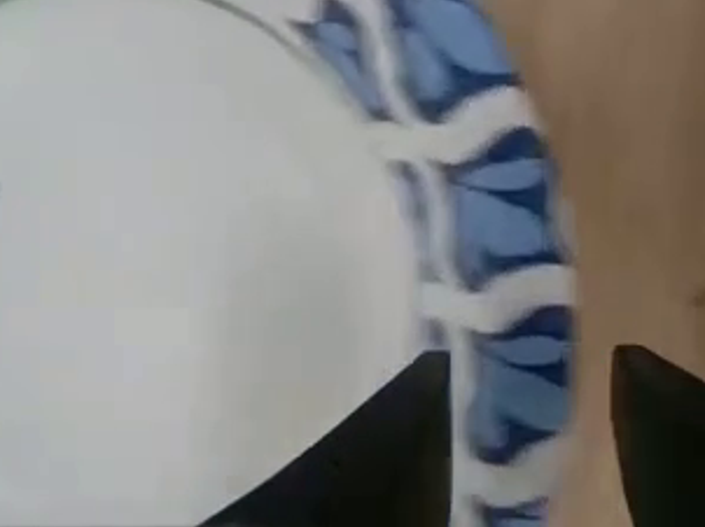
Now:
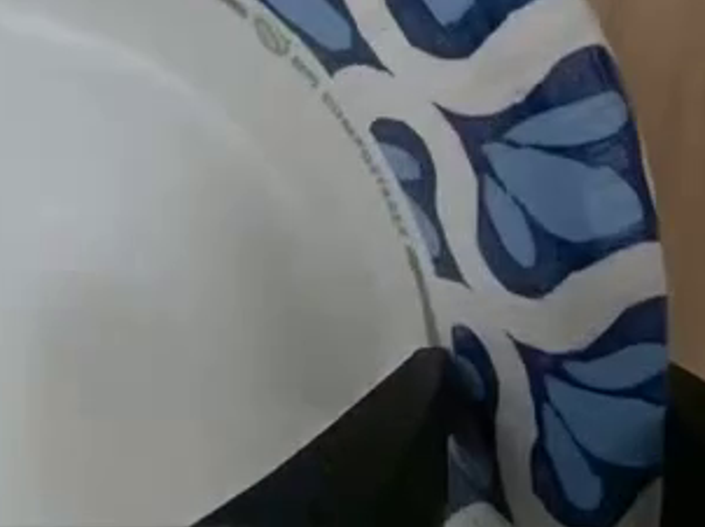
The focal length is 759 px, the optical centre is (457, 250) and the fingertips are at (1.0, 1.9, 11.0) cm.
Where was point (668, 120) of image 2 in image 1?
[563, 119]
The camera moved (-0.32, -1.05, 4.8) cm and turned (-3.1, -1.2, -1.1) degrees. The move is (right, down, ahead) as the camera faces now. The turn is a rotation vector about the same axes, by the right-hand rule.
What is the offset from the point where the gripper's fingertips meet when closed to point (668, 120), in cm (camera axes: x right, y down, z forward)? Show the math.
In image 1: (563, 119)
Lens distortion: small
Without the rotation = (563, 119) rotated by (3.1, 1.2, 1.1) degrees = (583, 78)
Shift in x = 583 − 668 = -85 px
Pixels from centre = 583 − 457 = 126 px
Depth = (focal length × move right − pixels from centre × move ahead) / shift = (759 × (-0.32) − 126 × 4.8) / (-85) = (-242.88 − 604.8) / (-85) = -847.68 / (-85) = 10.0 cm
Right of the camera = (x − centre x) × depth / focal length = (668 − 457) × 10.0 / 759 = 2.8 cm
Down from the camera = (y − centre y) × depth / focal length = (120 − 250) × 10.0 / 759 = -1.7 cm
From the fingertips = (right, down, depth) − fingertips = (2.8, -1.7, 10.0) − (1.0, 1.9, 11.0) = (1.8, -3.6, -1.0) cm
Between the fingers? no
